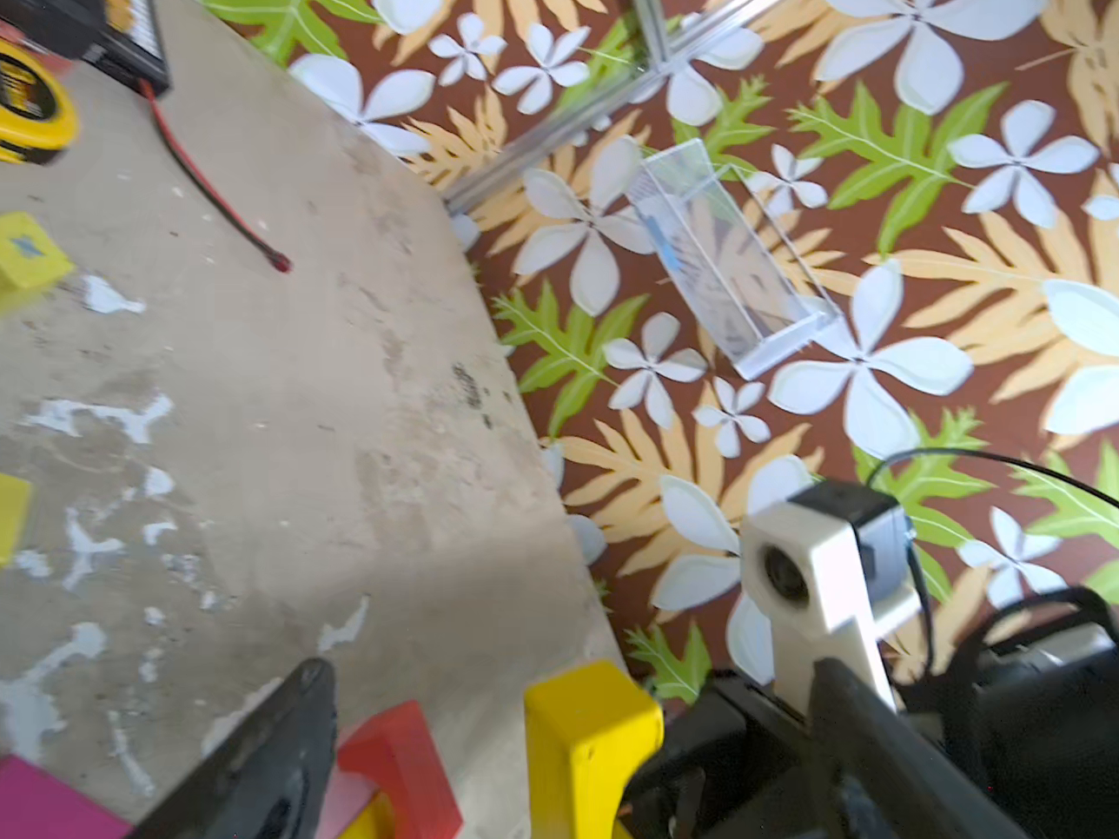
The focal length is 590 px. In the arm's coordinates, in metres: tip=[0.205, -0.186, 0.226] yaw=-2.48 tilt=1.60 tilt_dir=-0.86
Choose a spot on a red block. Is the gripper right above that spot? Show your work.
Red block: at (387, 751)
Where the gripper would land: below the picture
Error right in the picture ≈ 0.107 m
Error up in the picture ≈ 0.113 m
Picture right, in the arm's axes = (cos(yaw), sin(yaw)) = (cos(-2.48), sin(-2.48)) = (-0.789, -0.614)
Picture up, in the arm's axes = (-sin(yaw), cos(yaw)) = (0.614, -0.789)
Move = error right × picture right + error up × picture up = 0.107 × (-0.789, -0.614) + 0.113 × (0.614, -0.789) = (-0.015, -0.155) m
Goal = tip + move = (0.205, -0.186) + (-0.015, -0.155) = (0.190, -0.341) m
Length of the move = √((-0.015)² + (-0.155)²) = 0.156 m
Lined up (within 0.02 m)? 0.156 ≥ 0.02, so no
